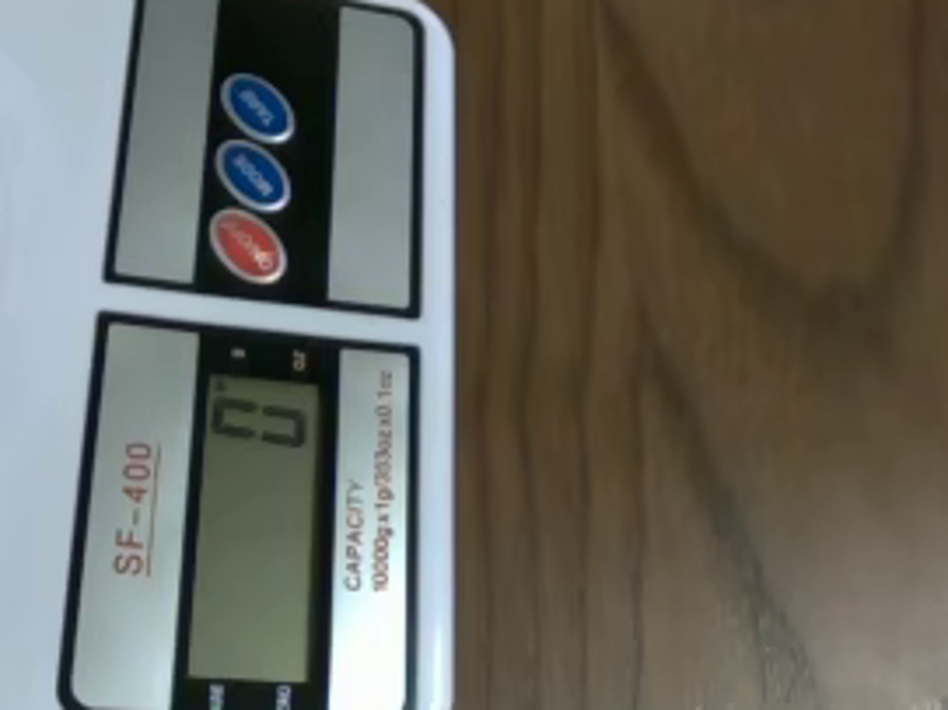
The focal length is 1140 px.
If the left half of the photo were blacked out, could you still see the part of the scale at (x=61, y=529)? no
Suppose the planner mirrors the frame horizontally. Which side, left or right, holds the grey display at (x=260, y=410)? right
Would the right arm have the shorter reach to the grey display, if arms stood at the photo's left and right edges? no
